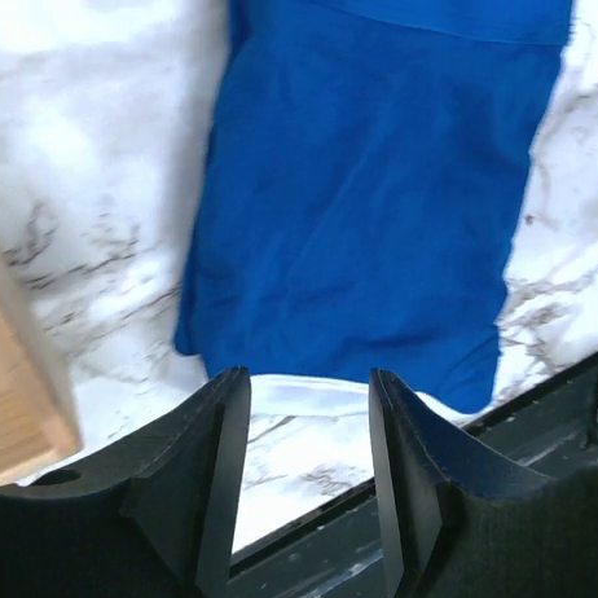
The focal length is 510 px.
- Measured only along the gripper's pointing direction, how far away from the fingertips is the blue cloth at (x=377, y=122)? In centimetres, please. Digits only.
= 10.9
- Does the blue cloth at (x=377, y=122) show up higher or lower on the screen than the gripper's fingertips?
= higher
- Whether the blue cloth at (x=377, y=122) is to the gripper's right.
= yes
